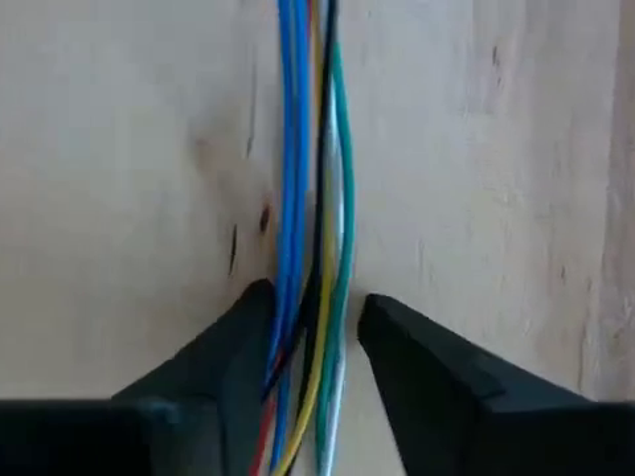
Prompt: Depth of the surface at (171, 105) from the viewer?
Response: Roughly 8.0 cm.

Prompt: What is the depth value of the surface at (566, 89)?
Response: Roughly 9.5 cm.

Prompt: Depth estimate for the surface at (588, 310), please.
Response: Roughly 10.1 cm.

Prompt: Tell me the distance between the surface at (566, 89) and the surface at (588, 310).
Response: Roughly 4.9 cm.

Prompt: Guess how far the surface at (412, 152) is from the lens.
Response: Roughly 9.2 cm.

